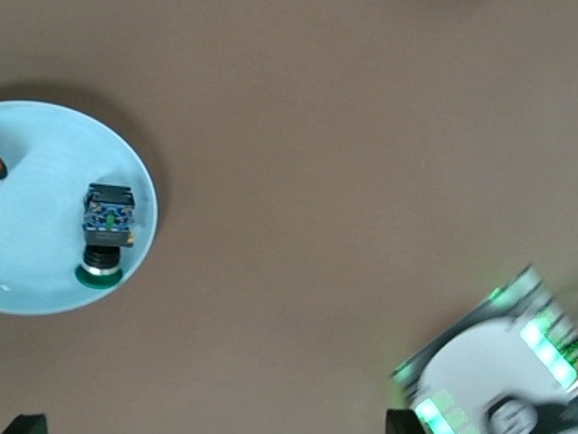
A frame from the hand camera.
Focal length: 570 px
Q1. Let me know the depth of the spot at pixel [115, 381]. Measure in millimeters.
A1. 552mm

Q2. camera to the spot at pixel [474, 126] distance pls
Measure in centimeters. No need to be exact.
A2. 51cm

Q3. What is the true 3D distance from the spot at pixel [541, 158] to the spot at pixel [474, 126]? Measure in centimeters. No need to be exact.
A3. 9cm

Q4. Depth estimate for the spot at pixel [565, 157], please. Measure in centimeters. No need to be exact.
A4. 57cm

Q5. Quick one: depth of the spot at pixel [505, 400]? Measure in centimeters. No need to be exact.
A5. 59cm

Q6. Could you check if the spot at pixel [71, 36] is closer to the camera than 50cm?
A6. yes

